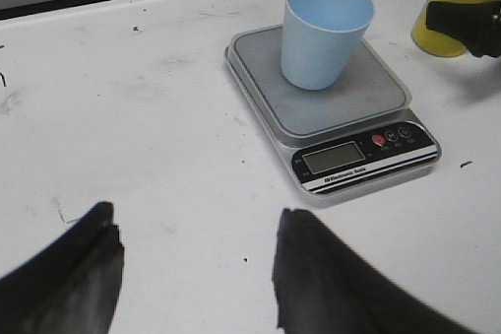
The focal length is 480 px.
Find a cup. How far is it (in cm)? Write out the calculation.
Position in the image: (329, 12)
Edge pixels: (284, 14), (354, 50)
Size in the image = √((354 − 284)² + (50 − 14)²) = 79 px
Actual size ≈ 6.8 cm
Distance from the camera = focal length × actual size / size in the image = 480 × 6.8 / 79 = 41.3 cm
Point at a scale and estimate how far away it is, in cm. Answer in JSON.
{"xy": [348, 140], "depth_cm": 44.5}
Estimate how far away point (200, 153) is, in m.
0.454
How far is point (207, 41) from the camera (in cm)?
55.3
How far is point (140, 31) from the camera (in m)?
0.558
